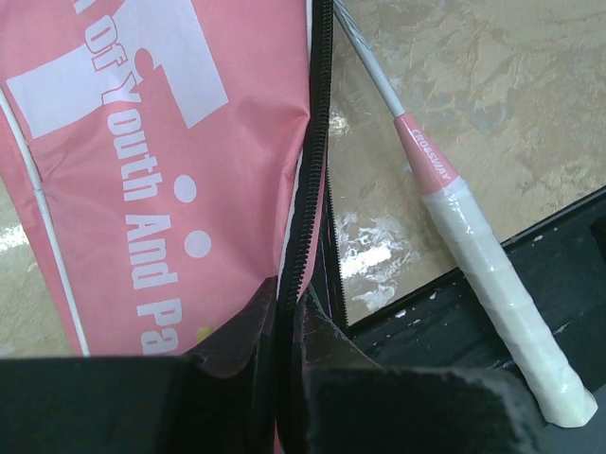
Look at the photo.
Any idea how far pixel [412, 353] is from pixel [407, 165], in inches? 4.5 in.
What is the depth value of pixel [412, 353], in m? 0.218 m.
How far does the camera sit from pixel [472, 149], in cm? 24.2 cm.
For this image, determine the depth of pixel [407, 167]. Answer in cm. 22.9 cm.
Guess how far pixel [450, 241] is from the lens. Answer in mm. 211 mm.
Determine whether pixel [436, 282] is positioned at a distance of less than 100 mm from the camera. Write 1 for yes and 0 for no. 0
